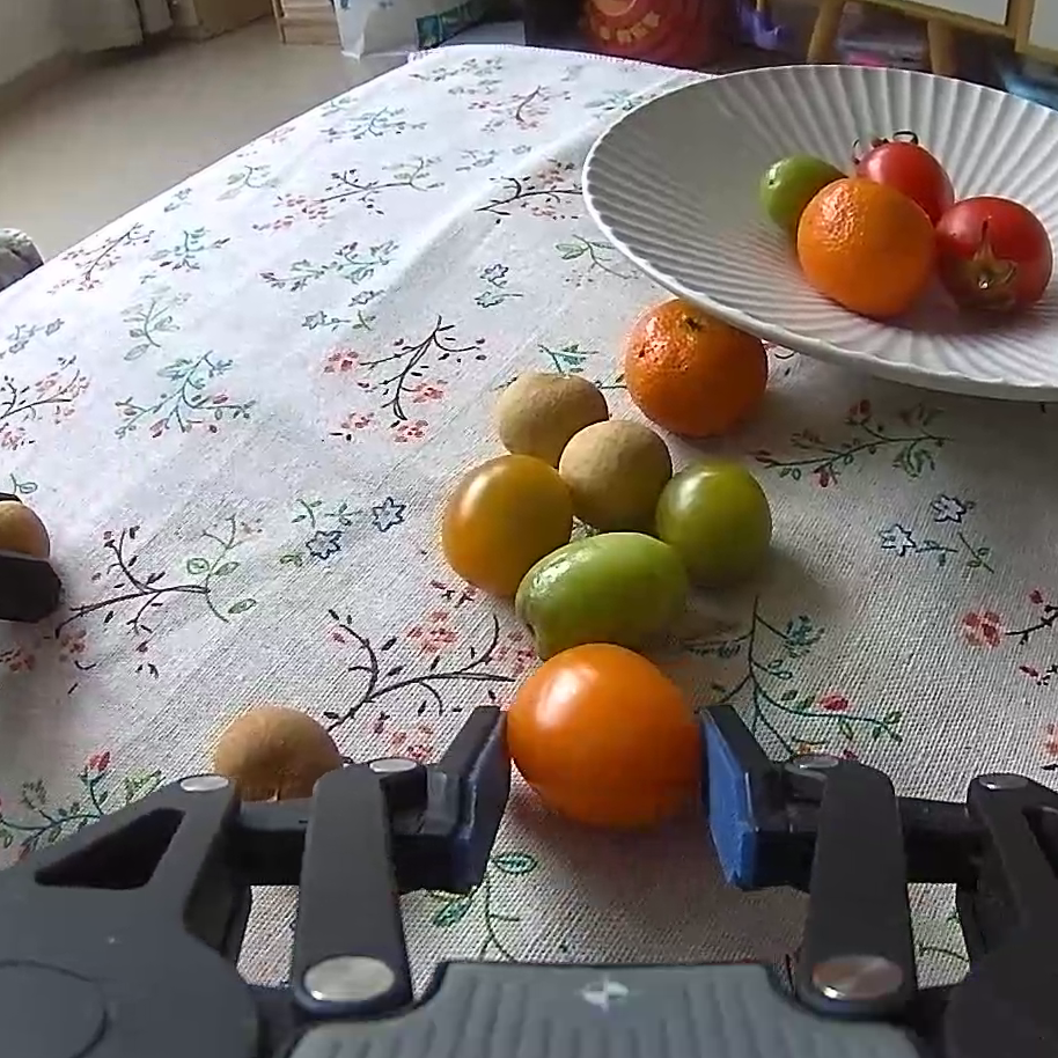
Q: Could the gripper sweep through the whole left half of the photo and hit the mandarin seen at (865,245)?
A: no
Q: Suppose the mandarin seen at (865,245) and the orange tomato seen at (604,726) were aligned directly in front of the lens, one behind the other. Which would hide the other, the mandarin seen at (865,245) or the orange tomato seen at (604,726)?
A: the orange tomato
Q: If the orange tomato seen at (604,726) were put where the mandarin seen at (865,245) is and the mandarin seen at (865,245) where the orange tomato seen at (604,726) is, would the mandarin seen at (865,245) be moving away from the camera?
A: no
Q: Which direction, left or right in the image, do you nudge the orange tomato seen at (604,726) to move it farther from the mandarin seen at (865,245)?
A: left
